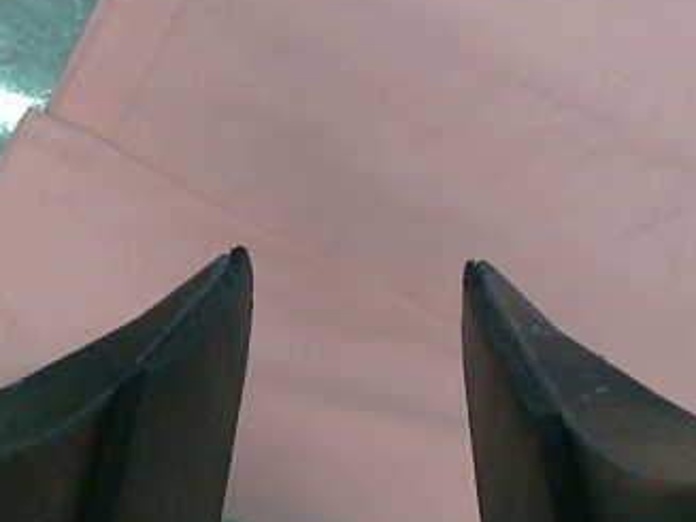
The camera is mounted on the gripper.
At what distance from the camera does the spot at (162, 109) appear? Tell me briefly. The distance from the camera to the spot at (162, 109) is 33.0 cm.
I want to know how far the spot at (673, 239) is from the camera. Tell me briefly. The spot at (673, 239) lies at roughly 41.4 cm from the camera.
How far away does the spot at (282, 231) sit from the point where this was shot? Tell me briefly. The spot at (282, 231) sits 34.6 cm from the camera.
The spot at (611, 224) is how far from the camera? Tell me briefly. The spot at (611, 224) has a depth from the camera of 40.1 cm.
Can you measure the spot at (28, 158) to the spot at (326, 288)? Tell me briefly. From the spot at (28, 158) to the spot at (326, 288) it is 12.7 cm.
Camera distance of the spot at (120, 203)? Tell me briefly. In this image, the depth of the spot at (120, 203) is roughly 32.5 cm.
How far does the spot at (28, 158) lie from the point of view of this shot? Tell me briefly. Along the camera's viewing axis, the spot at (28, 158) is 31.4 cm out.
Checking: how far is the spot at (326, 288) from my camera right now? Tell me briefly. In camera coordinates, the spot at (326, 288) has a depth of 35.3 cm.
